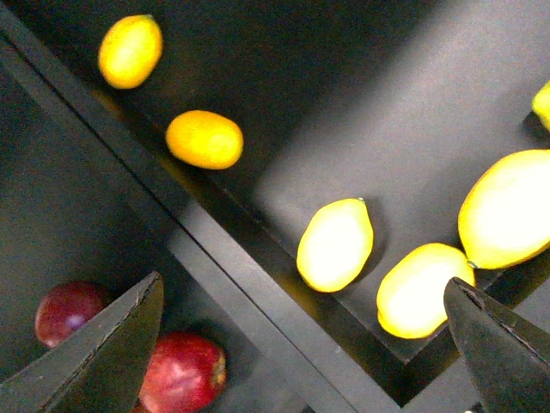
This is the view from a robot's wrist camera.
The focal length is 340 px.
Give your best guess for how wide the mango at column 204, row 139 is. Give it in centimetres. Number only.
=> 5.6
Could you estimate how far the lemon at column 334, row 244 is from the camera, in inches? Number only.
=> 10.5
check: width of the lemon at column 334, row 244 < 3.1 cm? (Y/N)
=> N.
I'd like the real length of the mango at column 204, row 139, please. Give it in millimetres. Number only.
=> 79
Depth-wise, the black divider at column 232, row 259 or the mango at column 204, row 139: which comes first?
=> black divider
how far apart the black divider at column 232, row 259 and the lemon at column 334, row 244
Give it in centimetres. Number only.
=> 8.4
